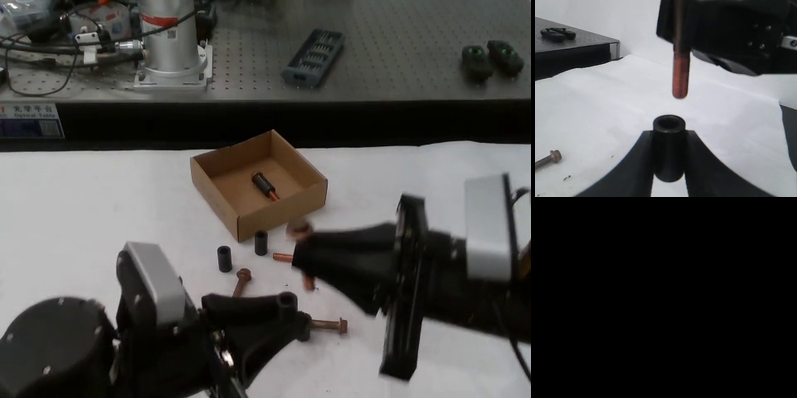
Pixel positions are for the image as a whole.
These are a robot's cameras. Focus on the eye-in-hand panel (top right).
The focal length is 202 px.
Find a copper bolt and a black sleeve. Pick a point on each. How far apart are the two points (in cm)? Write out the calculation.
Copper bolt: pixel (680, 78), depth: about 11.1 cm
Black sleeve: pixel (669, 154), depth: about 10.5 cm
Gap across the image: about 4.0 cm
Depth gap = 11.1 - 10.5 = 0.6 cm
Straight-line distance = sqrt(gap across the image^2 + depth gap^2) = sqrt(4.0^2 + 0.6^2) = 4.0 cm
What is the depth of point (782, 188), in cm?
32.5
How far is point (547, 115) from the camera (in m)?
0.393
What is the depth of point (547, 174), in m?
0.275
